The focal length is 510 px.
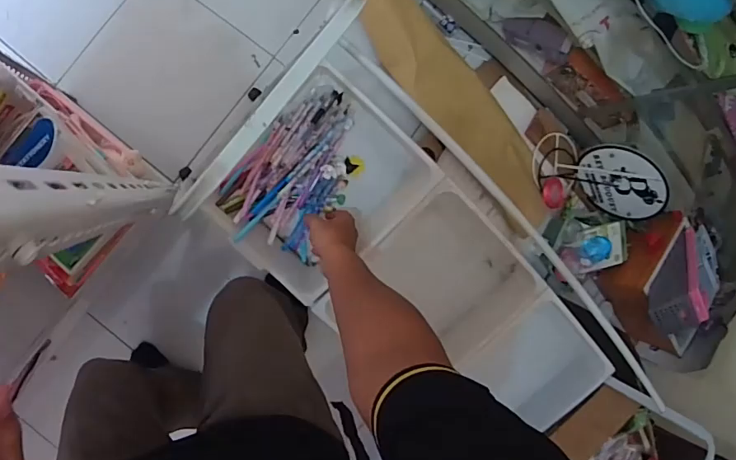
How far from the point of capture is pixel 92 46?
1.050m

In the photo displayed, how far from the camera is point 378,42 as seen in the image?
45.96 inches

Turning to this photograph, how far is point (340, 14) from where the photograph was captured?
0.397 meters

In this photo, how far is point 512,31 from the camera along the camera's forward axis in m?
1.157

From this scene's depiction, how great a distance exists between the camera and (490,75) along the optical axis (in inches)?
51.85

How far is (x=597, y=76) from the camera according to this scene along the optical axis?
1.108 meters

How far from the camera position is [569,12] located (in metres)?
0.940

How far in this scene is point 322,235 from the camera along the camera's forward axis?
2.331 feet

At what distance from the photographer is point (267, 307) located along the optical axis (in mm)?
722
